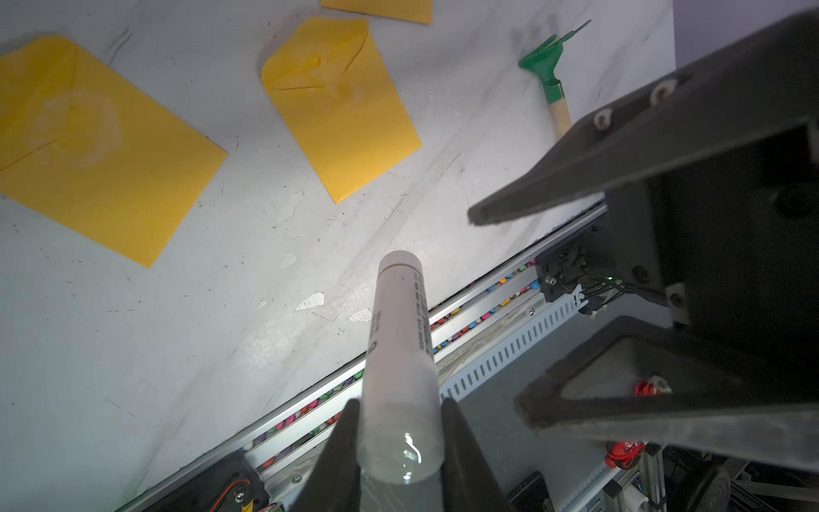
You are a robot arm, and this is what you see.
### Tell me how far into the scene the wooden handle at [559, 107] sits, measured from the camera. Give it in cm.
The camera is 35.1 cm from the wooden handle at [559, 107].

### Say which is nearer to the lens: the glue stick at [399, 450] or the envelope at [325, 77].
The glue stick, by the look of it.

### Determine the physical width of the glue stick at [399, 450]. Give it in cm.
I'd say 2.3 cm.

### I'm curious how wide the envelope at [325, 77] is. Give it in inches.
Around 4.3 in across.

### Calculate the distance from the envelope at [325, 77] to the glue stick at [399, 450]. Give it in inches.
roughly 11.1 in

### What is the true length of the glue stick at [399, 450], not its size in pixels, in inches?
Estimated 3.7 in.

